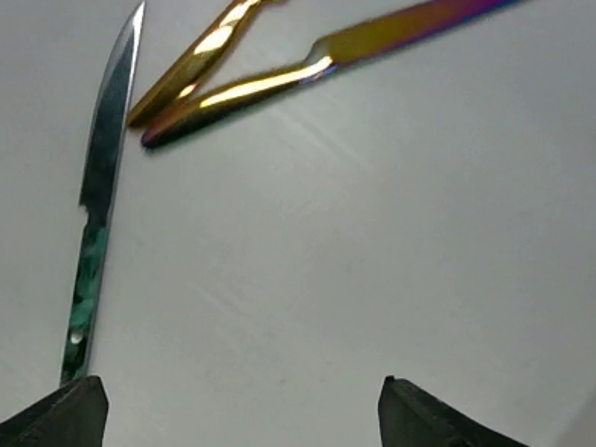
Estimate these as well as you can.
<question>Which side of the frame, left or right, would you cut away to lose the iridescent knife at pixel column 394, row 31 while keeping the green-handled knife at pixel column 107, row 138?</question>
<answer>right</answer>
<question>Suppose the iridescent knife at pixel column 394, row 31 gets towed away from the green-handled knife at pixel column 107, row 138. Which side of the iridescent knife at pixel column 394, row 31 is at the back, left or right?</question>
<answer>left</answer>
